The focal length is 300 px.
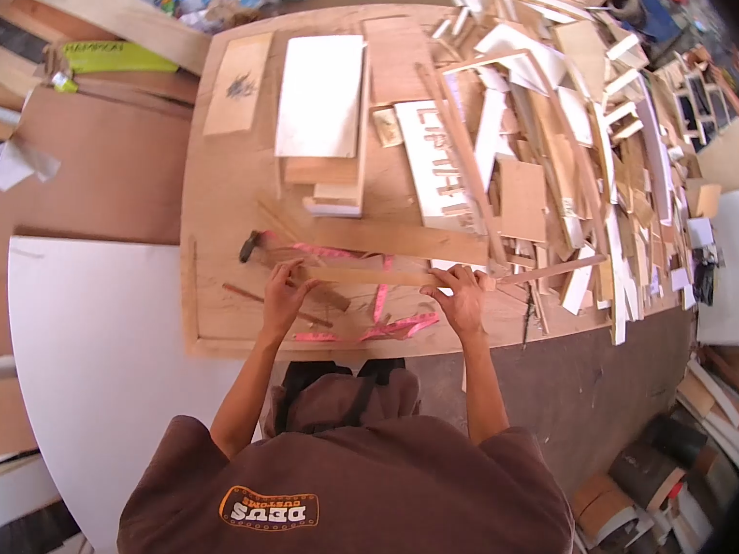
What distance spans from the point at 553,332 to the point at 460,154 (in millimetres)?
550

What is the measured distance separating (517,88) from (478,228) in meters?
0.492

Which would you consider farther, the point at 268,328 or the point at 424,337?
the point at 424,337

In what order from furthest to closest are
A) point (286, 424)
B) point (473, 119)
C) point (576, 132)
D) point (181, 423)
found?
point (473, 119) > point (576, 132) > point (286, 424) > point (181, 423)

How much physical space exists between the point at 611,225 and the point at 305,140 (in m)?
0.910

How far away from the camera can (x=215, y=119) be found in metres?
0.724

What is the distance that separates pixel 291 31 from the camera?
0.738 metres

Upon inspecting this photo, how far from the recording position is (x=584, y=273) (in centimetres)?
65.5

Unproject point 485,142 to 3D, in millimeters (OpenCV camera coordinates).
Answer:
(318, -352, 692)

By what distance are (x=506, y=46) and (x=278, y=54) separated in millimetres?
714

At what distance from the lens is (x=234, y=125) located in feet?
2.375

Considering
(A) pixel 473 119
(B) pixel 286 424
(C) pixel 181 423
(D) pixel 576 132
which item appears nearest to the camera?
(C) pixel 181 423

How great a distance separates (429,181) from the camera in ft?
2.304

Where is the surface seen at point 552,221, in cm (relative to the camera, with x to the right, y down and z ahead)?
(47.6, -13.8, 65.4)

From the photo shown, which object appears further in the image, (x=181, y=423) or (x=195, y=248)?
(x=195, y=248)

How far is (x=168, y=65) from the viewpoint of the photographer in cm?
100.2

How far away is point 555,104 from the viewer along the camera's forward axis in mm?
602

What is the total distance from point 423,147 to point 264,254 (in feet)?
1.617

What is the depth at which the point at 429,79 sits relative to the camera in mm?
690

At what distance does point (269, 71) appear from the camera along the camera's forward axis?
72.9 centimetres

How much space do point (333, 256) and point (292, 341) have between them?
0.240 m

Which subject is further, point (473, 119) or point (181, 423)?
point (473, 119)

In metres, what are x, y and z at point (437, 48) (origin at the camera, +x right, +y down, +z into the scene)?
(0.250, -0.748, 0.747)
